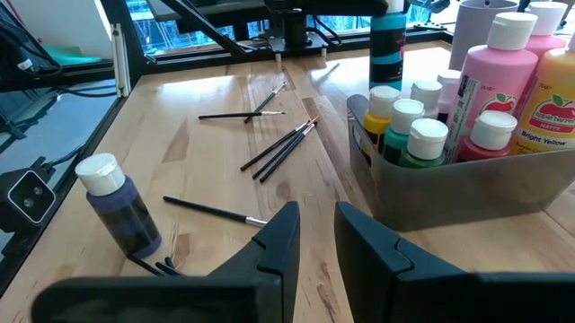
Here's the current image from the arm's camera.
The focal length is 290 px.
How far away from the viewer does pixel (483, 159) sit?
24.2 cm
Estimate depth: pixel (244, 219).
29.1 cm
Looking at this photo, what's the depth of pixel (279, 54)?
65.3 cm
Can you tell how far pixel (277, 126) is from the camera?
43.8 cm
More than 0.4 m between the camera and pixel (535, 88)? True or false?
false
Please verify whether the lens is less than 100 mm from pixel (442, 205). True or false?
false
